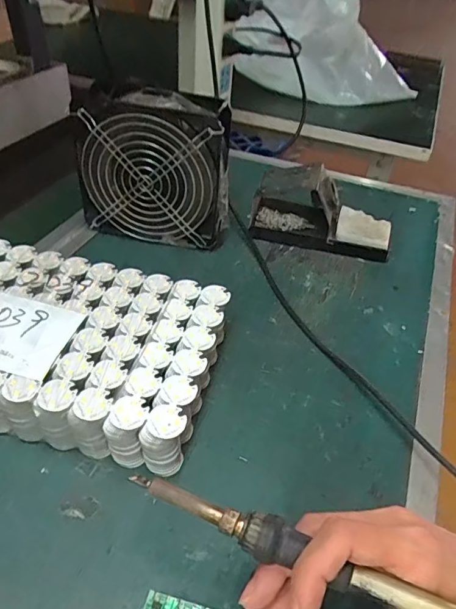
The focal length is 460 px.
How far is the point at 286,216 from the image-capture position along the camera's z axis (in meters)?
0.568

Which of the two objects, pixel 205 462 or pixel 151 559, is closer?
pixel 151 559

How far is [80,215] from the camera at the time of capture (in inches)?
20.76

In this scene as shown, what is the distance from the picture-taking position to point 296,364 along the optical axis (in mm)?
401

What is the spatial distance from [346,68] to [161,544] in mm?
897

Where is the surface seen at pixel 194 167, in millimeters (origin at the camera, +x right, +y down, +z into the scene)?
(-33, -135, 457)

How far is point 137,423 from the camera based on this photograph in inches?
11.56

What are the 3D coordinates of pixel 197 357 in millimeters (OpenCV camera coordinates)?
(-22, 38, 336)

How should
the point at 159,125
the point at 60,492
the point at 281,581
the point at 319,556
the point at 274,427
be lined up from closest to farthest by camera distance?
the point at 319,556 < the point at 281,581 < the point at 60,492 < the point at 274,427 < the point at 159,125

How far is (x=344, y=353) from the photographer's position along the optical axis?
0.413 metres

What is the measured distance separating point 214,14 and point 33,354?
47.0 cm

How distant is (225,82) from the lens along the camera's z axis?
633 millimetres

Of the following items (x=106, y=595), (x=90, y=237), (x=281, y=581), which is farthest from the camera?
(x=90, y=237)

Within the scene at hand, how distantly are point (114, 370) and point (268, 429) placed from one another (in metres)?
0.125

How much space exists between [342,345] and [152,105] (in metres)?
0.281

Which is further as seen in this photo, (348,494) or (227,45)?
(227,45)

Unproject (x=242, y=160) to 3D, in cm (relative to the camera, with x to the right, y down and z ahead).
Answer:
(2.3, -21.7, 70.2)

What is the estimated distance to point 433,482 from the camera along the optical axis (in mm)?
322

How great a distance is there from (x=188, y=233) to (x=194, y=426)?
0.231m

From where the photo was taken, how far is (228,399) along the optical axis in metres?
0.373

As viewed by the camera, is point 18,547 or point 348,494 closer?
point 18,547

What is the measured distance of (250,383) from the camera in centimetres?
38.8

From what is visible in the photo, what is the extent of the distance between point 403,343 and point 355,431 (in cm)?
11.4
